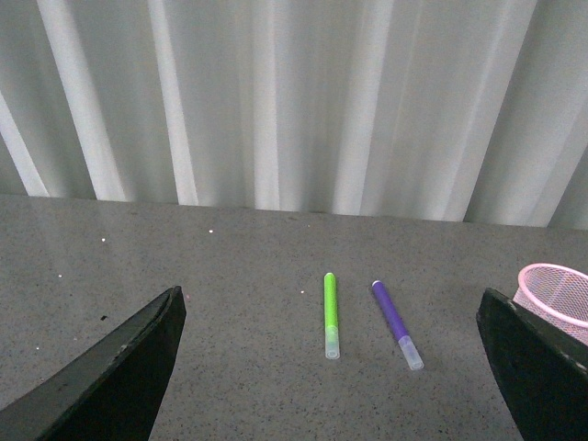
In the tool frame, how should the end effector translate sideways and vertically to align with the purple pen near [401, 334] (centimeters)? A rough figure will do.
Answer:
right: 12 centimeters and down: 25 centimeters
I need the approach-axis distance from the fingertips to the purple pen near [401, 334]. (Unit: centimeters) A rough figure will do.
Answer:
23 centimeters
